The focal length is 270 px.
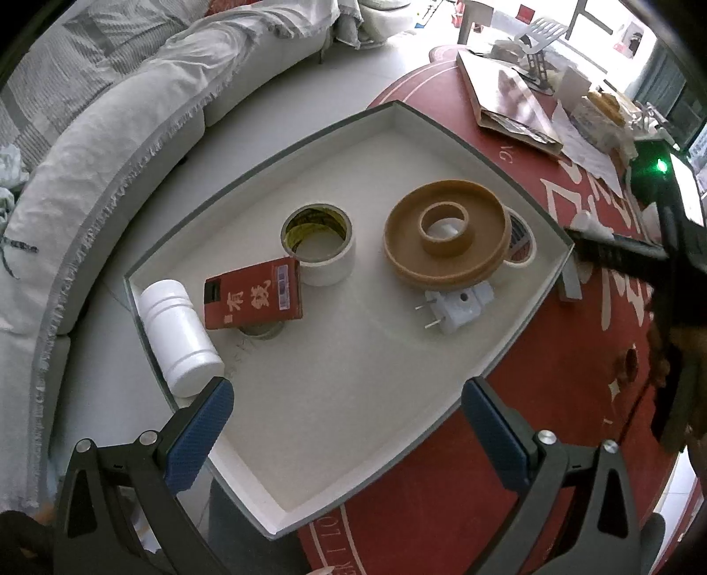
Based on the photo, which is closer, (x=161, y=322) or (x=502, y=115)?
(x=161, y=322)

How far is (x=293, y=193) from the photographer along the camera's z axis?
0.21m

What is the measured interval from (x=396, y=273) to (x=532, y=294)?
0.370 ft

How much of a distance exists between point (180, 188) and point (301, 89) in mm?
738

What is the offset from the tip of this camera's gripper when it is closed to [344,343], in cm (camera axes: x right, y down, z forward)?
(-0.1, -0.9, 3.8)

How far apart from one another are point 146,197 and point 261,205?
0.69 metres

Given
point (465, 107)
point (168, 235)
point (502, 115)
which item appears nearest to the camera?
point (168, 235)

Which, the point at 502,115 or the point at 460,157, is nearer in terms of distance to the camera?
the point at 460,157

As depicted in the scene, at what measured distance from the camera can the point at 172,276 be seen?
7.47 inches

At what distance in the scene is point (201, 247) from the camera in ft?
0.64

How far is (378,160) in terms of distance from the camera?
0.723 ft

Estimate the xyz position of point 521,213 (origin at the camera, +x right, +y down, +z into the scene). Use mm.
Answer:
(143, -73, 181)

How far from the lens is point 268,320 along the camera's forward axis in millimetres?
143

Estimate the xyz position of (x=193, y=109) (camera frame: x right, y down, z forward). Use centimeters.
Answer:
(-43.8, -55.2, 53.6)

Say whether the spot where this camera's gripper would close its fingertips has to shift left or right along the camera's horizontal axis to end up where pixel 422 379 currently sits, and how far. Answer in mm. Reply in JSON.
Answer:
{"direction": "right", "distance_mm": 47}

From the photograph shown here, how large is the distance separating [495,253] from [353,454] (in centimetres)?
14.2

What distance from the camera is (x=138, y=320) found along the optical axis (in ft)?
0.48

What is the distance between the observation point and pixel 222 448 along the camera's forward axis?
0.14 metres

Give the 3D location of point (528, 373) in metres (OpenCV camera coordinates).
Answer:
(0.133, 0.052, 0.162)

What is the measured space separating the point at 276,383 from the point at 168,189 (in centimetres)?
99.6

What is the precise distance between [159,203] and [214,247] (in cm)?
87.1

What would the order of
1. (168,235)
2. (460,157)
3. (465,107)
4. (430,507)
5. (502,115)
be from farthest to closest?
1. (465,107)
2. (502,115)
3. (460,157)
4. (168,235)
5. (430,507)

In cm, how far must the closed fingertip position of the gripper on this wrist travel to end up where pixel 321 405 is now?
4.2

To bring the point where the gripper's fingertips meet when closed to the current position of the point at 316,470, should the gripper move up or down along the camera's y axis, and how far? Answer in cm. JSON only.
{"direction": "down", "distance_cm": 6.9}

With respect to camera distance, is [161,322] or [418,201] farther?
[418,201]

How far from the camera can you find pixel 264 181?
19.5 cm

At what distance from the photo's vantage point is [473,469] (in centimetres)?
14.2
